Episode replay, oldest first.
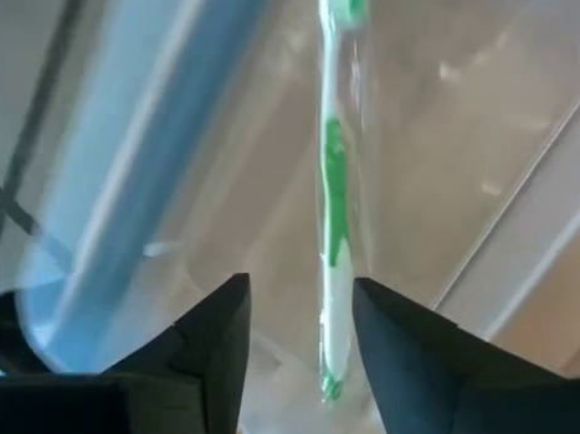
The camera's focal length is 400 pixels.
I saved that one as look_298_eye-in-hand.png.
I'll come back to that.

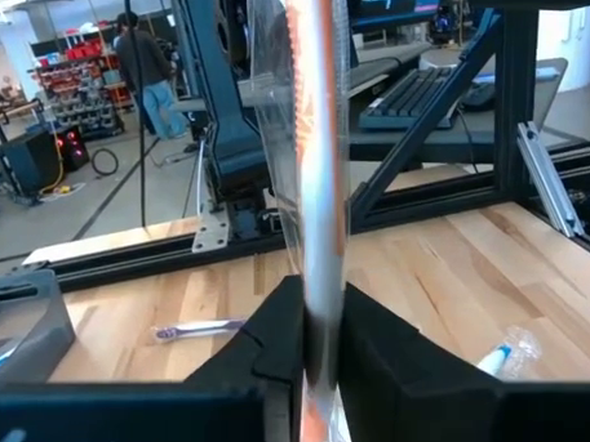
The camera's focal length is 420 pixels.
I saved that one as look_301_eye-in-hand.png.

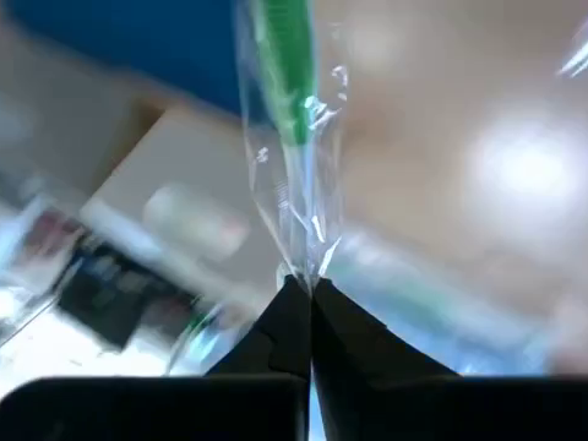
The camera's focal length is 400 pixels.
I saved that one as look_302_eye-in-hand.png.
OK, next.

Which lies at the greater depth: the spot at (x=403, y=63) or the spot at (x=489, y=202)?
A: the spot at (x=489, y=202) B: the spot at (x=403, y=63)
A: the spot at (x=489, y=202)
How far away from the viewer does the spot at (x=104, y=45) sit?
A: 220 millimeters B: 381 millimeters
A: 220 millimeters
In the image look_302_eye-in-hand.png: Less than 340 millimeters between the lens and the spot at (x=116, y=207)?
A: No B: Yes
B: Yes
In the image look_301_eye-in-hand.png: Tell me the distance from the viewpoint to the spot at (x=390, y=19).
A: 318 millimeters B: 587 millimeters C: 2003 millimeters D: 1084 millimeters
D: 1084 millimeters
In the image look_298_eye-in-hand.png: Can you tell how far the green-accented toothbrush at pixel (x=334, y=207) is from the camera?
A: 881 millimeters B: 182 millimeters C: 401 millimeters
B: 182 millimeters
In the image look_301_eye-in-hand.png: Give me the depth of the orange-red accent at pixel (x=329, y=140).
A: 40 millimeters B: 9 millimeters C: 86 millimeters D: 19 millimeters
C: 86 millimeters
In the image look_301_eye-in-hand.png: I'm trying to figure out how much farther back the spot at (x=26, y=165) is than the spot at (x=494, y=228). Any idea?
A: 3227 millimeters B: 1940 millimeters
A: 3227 millimeters
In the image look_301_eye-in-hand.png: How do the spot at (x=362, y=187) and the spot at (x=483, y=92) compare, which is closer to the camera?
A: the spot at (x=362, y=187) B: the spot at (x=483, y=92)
A: the spot at (x=362, y=187)
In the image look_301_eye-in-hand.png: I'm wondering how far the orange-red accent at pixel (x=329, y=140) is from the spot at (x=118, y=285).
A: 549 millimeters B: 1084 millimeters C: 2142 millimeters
A: 549 millimeters
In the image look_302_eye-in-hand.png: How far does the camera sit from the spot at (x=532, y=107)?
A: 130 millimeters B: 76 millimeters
A: 130 millimeters
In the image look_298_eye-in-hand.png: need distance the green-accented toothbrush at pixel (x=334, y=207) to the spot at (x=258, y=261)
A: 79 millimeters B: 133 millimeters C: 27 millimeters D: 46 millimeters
D: 46 millimeters
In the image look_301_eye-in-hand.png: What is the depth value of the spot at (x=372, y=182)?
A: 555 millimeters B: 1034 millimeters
A: 555 millimeters
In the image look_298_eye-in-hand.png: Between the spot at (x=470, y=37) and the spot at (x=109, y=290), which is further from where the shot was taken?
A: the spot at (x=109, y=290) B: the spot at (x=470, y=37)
A: the spot at (x=109, y=290)
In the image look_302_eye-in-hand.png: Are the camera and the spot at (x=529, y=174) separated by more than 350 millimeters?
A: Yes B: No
B: No
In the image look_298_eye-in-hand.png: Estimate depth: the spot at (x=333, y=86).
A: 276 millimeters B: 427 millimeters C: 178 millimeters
C: 178 millimeters
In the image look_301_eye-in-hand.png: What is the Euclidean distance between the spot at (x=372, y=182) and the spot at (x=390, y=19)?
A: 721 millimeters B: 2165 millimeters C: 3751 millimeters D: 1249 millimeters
A: 721 millimeters
